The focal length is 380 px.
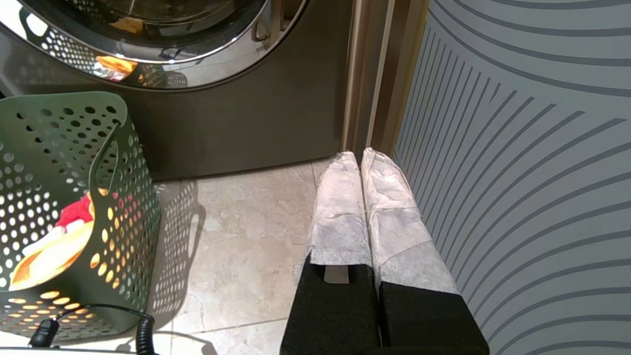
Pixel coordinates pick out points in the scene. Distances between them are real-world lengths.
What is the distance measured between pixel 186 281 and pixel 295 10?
59.1 cm

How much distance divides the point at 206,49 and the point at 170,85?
10.5 cm

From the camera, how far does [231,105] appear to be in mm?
820

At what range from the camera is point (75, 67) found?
68.9 cm

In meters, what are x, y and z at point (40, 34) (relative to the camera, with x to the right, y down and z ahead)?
(-0.451, -0.235, 0.638)

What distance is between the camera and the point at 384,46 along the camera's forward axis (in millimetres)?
284

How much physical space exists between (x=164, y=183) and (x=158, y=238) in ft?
0.519

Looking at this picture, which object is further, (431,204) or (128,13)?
(128,13)

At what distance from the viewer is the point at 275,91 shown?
0.814 m

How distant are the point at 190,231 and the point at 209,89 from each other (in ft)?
1.114

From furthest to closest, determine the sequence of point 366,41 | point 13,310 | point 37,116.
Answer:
point 37,116 > point 13,310 > point 366,41

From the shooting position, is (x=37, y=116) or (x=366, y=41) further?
(x=37, y=116)

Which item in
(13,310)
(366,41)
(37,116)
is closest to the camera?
(366,41)

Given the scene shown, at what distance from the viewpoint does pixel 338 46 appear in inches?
30.04

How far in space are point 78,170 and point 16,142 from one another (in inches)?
5.03

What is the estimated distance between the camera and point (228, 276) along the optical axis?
0.838 meters

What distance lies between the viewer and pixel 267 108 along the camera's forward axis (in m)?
0.846

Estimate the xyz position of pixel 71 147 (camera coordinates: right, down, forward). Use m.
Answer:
(-0.515, -0.063, 0.821)

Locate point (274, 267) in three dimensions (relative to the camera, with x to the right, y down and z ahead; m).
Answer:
(-0.090, 0.199, 0.852)

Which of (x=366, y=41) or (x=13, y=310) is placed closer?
(x=366, y=41)

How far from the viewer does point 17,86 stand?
28.55 inches

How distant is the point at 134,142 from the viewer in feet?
2.374

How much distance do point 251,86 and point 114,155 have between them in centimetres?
28.7
